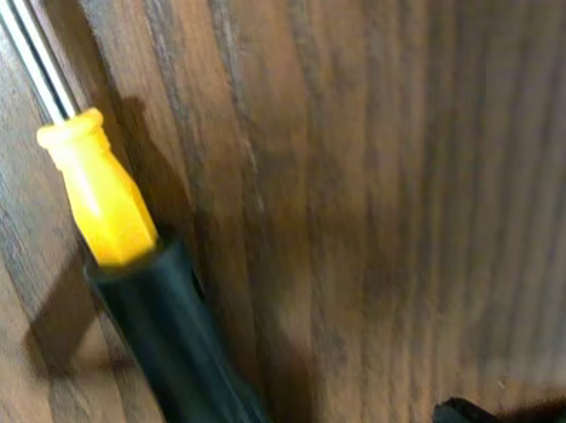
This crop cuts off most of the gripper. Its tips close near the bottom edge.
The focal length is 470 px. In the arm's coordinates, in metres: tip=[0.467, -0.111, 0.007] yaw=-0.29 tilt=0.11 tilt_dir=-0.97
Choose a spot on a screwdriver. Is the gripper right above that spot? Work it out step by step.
Screwdriver: at (168, 356)
Going straight down, the gripper lands at: (212, 421)
Gap right in the image ≈ -0.008 m
Gap up in the image ≈ 0.017 m
Image right, in the arm's axes = (cos(yaw), sin(yaw)) = (cos(-0.29), sin(-0.29)) = (0.958, -0.286)
Image up, in the arm's axes = (-sin(yaw), cos(yaw)) = (0.286, 0.958)
Move = gap right · image right + gap up · image up = -0.008 · (0.958, -0.286) + 0.017 · (0.286, 0.958) = (-0.003, 0.019) m
Target = tip + move = (0.467, -0.111) + (-0.003, 0.019) = (0.464, -0.092) m
Length of the move = √((-0.003)² + 0.019²) = 0.019 m
Lined up (within 0.02 m)? 0.019 < 0.02, so yes
